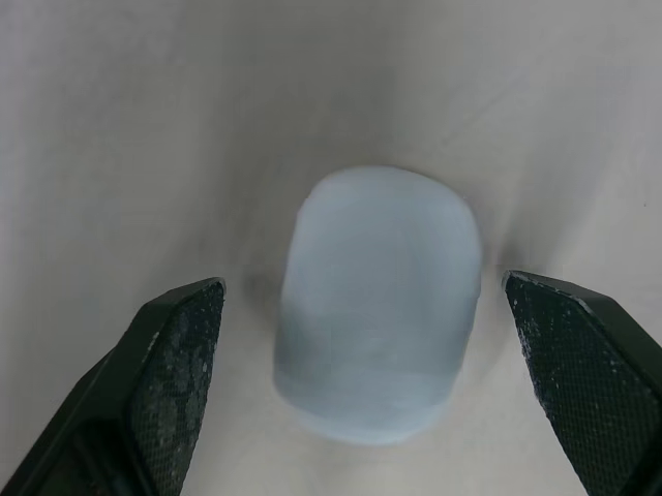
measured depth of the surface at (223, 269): 4.2 in.
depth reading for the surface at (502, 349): 4.1 in.
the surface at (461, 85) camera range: 3.8 in.
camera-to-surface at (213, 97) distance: 3.9 in.
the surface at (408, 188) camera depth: 3.4 in.
